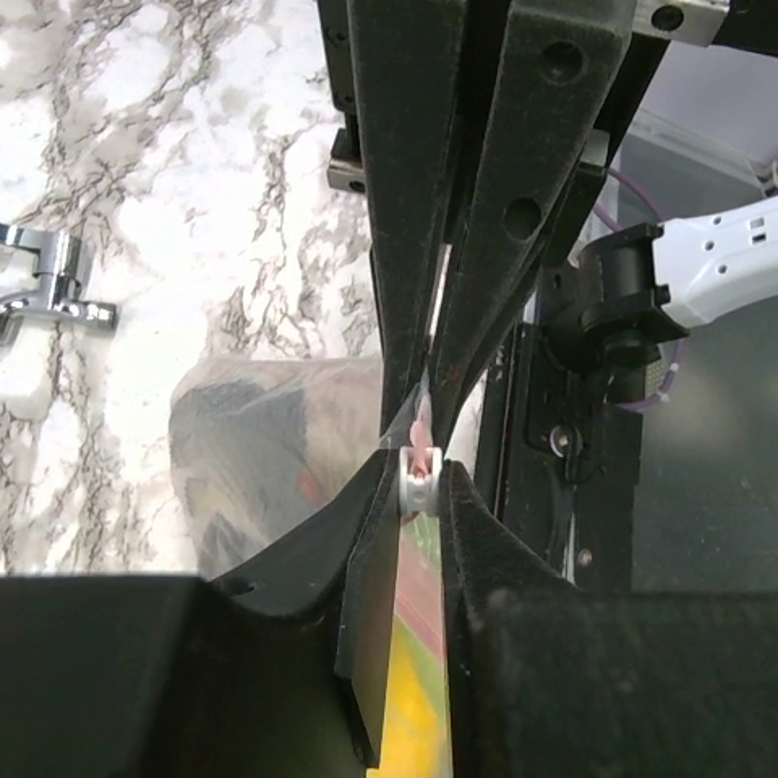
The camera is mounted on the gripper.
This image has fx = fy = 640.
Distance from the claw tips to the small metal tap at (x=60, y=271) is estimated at 376 mm.
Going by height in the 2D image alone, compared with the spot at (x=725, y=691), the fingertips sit higher.
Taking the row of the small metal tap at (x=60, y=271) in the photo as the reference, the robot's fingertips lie below it.
